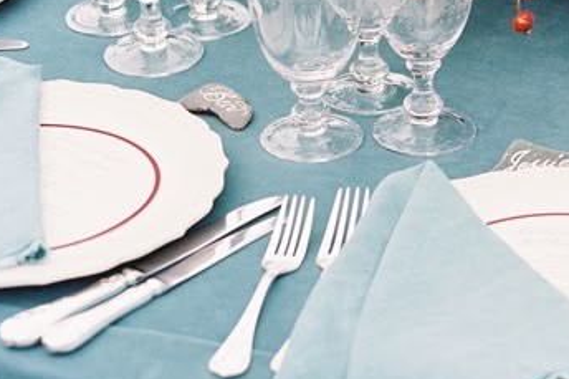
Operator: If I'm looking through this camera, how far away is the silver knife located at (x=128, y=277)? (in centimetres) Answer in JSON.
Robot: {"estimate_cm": 176}
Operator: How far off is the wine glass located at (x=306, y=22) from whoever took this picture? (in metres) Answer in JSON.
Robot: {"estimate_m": 1.87}
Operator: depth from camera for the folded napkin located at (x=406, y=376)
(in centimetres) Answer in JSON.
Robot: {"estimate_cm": 165}
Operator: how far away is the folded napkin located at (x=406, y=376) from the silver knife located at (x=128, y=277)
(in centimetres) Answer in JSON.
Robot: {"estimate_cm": 22}
